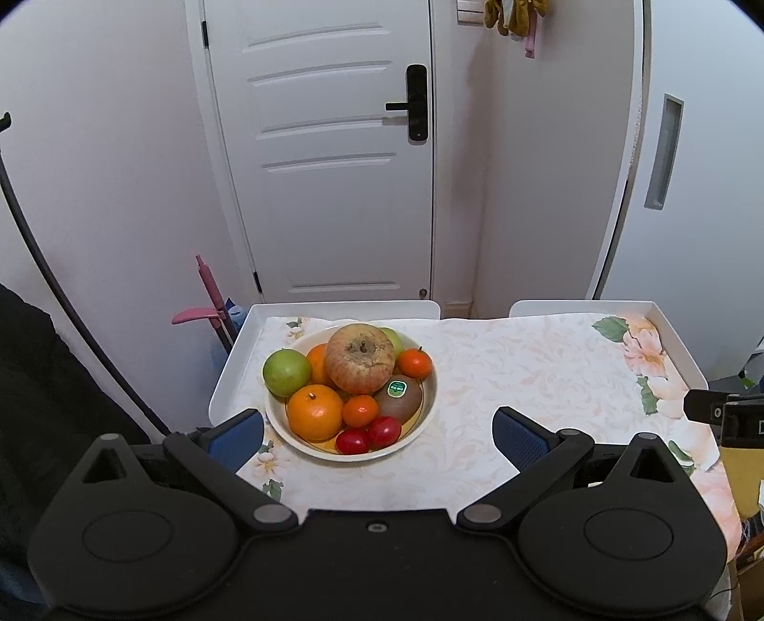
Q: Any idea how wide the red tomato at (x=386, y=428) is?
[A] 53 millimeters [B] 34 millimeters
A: B
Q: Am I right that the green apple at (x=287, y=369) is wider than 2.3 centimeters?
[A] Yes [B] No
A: A
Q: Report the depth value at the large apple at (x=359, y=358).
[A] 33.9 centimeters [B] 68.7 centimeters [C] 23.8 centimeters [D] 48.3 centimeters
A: A
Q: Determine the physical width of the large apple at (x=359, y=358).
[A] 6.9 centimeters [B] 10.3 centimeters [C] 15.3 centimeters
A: A
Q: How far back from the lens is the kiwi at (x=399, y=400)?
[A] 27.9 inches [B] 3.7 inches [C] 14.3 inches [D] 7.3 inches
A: C
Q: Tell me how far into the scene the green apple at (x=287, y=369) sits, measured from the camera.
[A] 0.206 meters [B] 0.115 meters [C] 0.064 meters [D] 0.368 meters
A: D
